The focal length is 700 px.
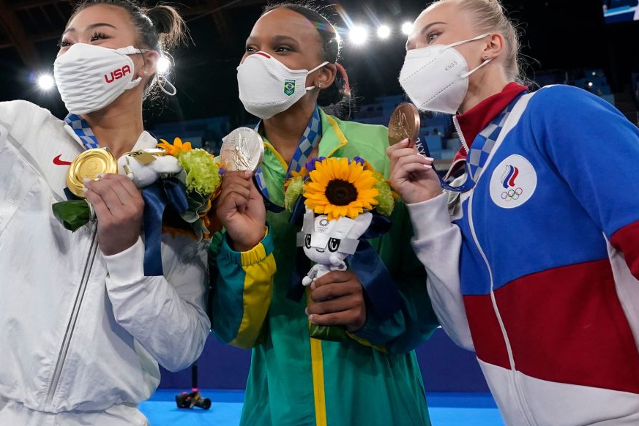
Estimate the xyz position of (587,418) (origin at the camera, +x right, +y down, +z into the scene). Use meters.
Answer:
(0.53, 0.41, 1.49)

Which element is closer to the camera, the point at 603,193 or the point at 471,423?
the point at 603,193

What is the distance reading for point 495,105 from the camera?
5.93 feet

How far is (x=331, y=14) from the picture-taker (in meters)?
2.73

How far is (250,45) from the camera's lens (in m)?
2.27

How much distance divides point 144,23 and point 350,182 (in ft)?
3.16

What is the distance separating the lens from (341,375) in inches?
72.0

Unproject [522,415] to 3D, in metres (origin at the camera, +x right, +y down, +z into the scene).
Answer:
(0.44, 0.44, 1.61)

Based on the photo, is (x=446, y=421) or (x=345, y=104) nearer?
(x=345, y=104)

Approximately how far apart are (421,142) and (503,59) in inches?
12.5

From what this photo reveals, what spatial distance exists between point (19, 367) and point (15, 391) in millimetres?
54

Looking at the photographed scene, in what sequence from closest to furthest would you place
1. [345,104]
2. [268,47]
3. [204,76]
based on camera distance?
[268,47], [345,104], [204,76]

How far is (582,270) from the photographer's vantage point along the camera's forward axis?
1.53 m

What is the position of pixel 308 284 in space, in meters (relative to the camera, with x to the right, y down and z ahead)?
(-0.03, 0.18, 1.75)

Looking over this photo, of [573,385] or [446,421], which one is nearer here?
[573,385]

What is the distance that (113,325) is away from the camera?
174cm

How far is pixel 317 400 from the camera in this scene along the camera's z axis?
1.82 metres

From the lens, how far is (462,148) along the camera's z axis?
6.46ft

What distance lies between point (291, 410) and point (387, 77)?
2312 cm

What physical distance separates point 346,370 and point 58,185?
2.93 ft

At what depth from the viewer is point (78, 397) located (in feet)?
5.42

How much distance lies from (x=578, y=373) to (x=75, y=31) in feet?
5.33

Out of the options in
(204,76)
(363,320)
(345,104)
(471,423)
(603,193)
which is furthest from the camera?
(204,76)
